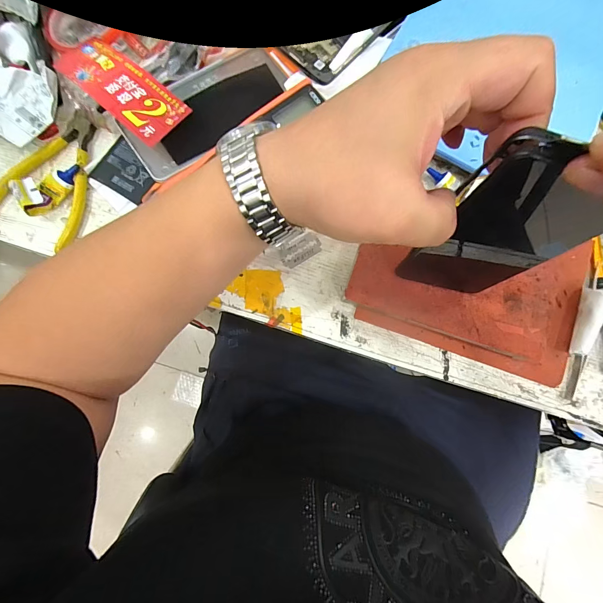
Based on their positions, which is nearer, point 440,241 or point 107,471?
point 440,241

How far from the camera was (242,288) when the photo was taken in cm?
31.6

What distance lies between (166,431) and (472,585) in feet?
3.298

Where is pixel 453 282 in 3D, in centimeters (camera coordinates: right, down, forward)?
(13.5, -1.7, 29.6)

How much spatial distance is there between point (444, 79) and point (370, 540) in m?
0.258

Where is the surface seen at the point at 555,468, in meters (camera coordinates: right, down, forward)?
(0.746, 0.493, 0.979)

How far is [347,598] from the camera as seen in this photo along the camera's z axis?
0.621 ft

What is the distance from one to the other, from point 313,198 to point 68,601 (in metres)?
0.289

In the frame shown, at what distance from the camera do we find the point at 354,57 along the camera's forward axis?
1.082 ft

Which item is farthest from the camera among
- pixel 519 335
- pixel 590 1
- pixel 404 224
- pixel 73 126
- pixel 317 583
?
pixel 590 1

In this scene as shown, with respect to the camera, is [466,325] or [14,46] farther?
[14,46]

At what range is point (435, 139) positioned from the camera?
5.79 inches

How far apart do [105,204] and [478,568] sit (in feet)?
1.357

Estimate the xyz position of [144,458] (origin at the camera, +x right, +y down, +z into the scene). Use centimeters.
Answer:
(-47.2, 47.2, 100.4)

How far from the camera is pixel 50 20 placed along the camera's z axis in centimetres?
33.9

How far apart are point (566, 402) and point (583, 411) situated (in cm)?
1.7

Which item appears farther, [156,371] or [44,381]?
[156,371]

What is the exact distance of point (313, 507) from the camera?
21.9cm

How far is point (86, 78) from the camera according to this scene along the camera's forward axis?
0.299 m

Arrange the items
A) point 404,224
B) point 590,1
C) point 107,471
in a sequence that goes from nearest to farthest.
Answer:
point 404,224 → point 590,1 → point 107,471

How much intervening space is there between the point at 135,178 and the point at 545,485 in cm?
128.3

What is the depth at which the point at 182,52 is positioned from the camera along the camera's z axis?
310 mm

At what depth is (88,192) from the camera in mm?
318
